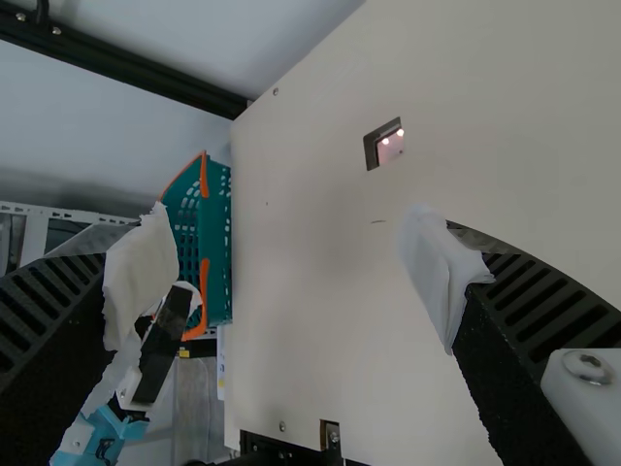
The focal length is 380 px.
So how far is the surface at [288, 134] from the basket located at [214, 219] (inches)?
9.1 inches
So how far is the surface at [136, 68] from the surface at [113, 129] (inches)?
11.6 inches
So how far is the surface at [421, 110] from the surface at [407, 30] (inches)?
4.4 inches
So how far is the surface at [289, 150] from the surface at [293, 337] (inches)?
11.9 inches
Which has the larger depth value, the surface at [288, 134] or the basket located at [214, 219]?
The basket located at [214, 219]
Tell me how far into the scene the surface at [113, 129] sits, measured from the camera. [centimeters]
90.5 centimeters
